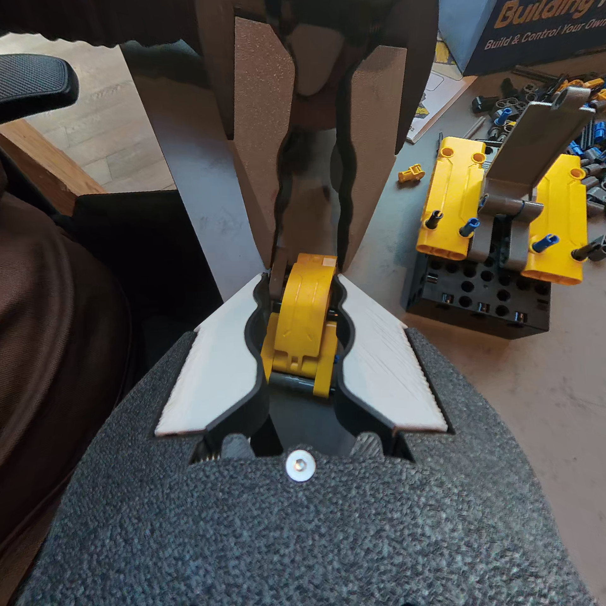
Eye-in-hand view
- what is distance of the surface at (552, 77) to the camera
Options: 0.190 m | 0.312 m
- 0.190 m
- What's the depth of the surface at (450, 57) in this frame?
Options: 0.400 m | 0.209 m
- 0.209 m
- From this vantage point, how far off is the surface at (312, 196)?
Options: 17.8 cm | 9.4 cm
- 17.8 cm
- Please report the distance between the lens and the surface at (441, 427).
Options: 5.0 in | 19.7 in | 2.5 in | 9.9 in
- 2.5 in
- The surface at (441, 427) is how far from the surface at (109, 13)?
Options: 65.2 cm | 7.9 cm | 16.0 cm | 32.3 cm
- 32.3 cm
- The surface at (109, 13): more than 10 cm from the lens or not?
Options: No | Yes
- Yes
